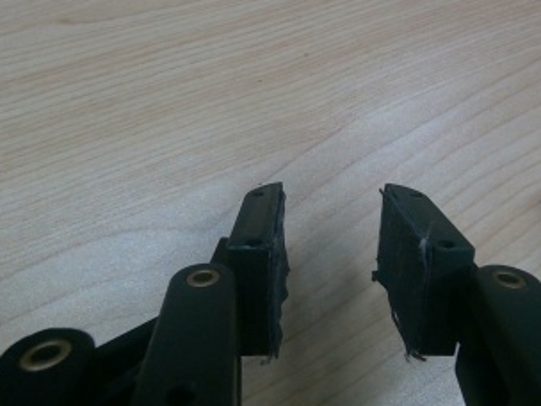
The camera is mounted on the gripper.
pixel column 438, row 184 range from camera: 12.9 centimeters
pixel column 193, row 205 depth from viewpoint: 12.9 centimeters
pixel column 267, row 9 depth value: 16.5 centimeters
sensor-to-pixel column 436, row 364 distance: 10.6 centimeters
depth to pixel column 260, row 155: 13.5 centimeters
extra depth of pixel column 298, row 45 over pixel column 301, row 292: 4.0 centimeters
